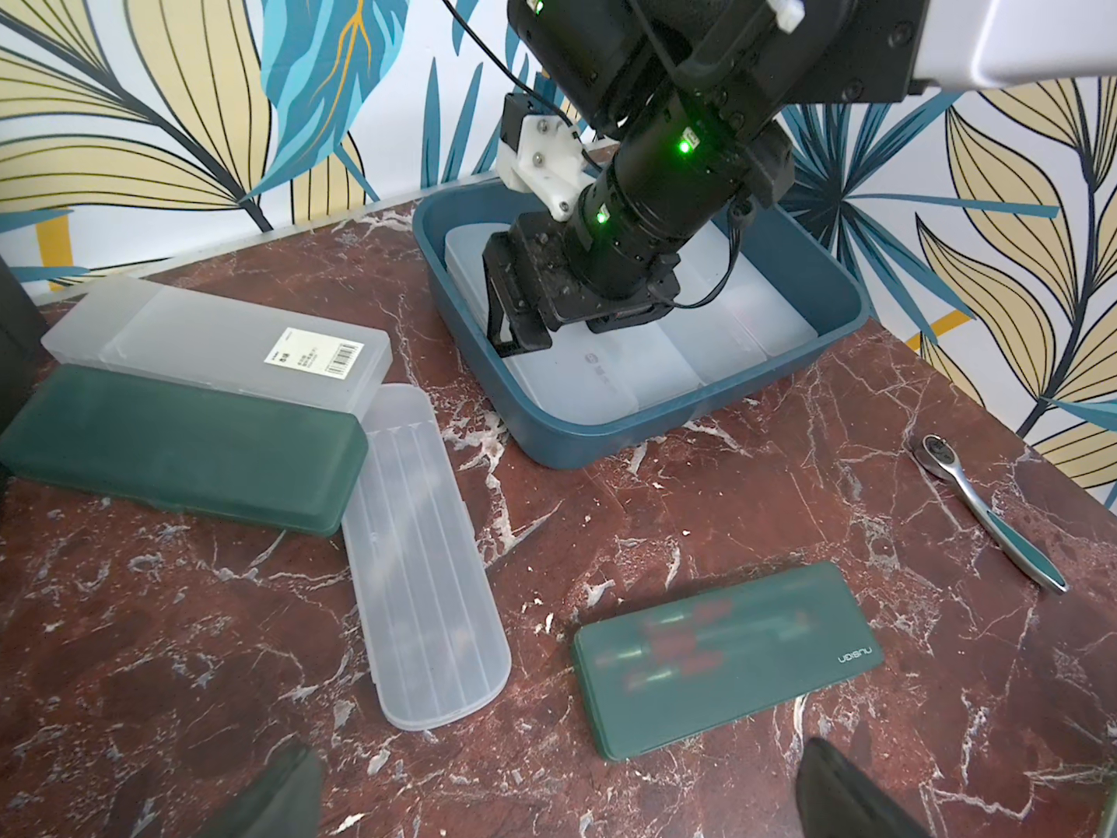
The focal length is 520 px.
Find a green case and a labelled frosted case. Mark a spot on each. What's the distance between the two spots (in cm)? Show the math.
Green case: pixel (684, 666), depth ≈ 31.3 cm
Labelled frosted case: pixel (145, 328), depth ≈ 35.6 cm
Offset in the image plane ≈ 40.9 cm
Depth offset = 35.6 - 31.3 = 4.3 cm
Distance = √(offset in the image plane² + depth offset²) = √(40.9² + 4.3²) = 41.1 cm
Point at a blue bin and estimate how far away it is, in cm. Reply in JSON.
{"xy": [565, 445], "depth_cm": 35.2}
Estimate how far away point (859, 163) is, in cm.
58.3
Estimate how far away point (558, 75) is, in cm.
24.3
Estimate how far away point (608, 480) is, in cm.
40.3
